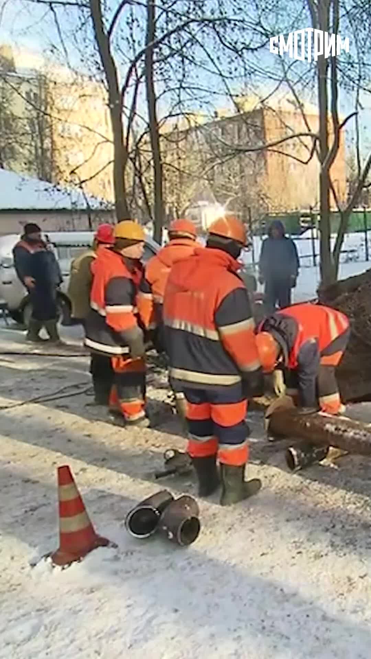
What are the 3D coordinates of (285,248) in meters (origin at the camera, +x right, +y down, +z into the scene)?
(1.64, -1.33, 11.74)

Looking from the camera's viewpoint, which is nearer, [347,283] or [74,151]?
[347,283]

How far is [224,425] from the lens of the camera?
13.3 ft

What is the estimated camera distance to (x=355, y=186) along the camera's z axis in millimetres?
14258

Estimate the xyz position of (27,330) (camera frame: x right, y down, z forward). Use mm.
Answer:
(-2609, 9, 11844)

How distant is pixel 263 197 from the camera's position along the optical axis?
28.3 metres

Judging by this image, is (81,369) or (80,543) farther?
(81,369)

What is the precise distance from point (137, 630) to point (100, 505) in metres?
1.41

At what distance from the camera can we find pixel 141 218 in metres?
19.2

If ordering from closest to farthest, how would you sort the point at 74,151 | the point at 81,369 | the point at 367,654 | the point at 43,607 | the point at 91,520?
the point at 367,654, the point at 43,607, the point at 91,520, the point at 81,369, the point at 74,151

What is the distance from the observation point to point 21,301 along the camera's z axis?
13.5 metres

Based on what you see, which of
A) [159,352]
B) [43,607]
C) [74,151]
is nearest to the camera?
[43,607]

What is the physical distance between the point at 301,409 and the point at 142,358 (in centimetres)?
174

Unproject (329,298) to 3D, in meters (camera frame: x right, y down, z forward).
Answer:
(1.37, -0.30, 6.80)

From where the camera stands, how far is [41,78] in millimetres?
18594

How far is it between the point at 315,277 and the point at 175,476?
18488mm

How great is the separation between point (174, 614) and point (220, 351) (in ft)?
4.98

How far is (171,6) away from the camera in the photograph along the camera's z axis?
531 inches

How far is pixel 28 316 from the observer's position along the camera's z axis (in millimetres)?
13023

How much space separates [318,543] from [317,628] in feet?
2.56

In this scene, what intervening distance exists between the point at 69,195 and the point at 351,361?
21.2 m

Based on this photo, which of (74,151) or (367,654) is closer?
(367,654)

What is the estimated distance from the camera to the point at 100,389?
21.9 feet
